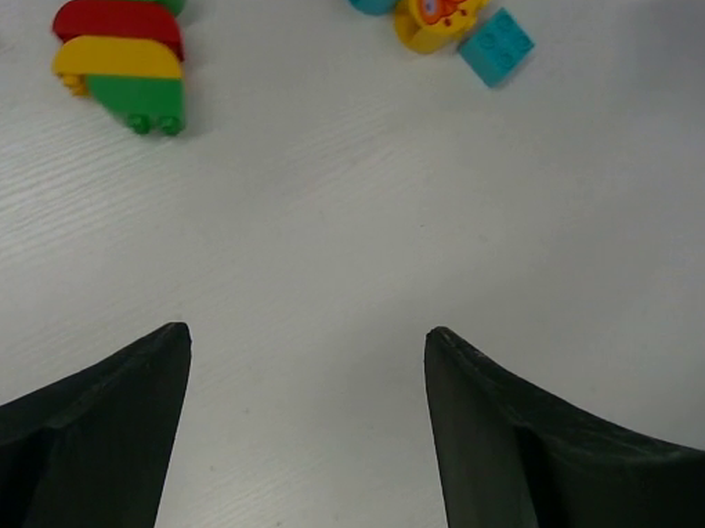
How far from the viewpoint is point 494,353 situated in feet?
1.159

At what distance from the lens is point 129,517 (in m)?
0.101

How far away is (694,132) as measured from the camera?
1.274ft

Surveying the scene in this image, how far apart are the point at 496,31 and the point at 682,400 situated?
11.22 inches

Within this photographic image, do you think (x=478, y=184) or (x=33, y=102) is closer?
(x=33, y=102)

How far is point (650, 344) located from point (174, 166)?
33.7cm

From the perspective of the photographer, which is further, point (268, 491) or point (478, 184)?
point (478, 184)

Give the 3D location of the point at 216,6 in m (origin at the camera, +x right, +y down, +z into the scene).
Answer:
(-0.078, -0.148, 0.307)

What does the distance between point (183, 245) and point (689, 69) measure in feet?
1.187

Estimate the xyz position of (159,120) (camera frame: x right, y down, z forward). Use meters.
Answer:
(-0.100, -0.074, 0.276)

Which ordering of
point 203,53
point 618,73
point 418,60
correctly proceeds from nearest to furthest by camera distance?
point 203,53 → point 418,60 → point 618,73

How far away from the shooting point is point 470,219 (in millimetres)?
348

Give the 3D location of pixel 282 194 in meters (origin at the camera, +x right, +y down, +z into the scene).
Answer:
(-0.041, -0.041, 0.318)

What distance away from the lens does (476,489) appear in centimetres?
9.9

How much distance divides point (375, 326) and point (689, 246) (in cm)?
23.5

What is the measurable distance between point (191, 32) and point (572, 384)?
327 millimetres

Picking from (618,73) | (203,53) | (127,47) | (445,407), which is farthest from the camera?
(618,73)

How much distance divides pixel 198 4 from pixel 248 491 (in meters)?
0.285

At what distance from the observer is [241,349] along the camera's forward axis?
31.3cm

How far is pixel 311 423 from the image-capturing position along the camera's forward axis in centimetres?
32.4

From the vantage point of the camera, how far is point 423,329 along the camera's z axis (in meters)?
0.341

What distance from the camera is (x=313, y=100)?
1.055 feet

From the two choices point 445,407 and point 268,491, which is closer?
point 445,407
